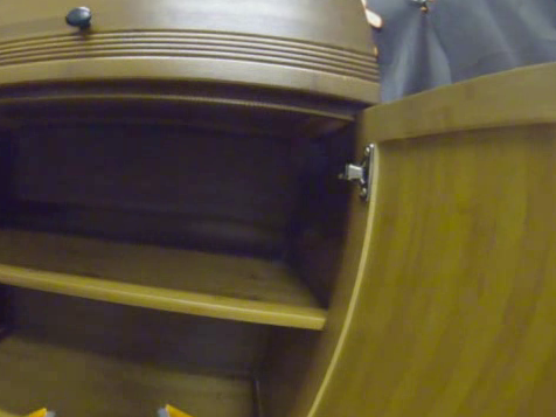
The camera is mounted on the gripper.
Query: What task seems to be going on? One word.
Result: Opening
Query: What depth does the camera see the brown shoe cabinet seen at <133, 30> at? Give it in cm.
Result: I'd say 28.5 cm.
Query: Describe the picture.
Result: A brown wooden cabinet stands with its right door open, showing an empty-looking shelf inside, with dark fabric behind it.
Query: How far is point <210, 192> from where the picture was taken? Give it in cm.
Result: I'd say 61.8 cm.
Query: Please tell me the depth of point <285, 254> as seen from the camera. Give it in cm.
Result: Depth: 62.6 cm.
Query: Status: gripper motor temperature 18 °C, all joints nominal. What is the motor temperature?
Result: 18 °C
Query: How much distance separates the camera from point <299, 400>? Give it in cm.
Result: It's about 37.6 cm away.
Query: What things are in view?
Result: A wooden cabinet with an open door, a shelf, a metal hinge, a dark knob, dark grey fabric and two orange-yellow tips at the bottom edge.
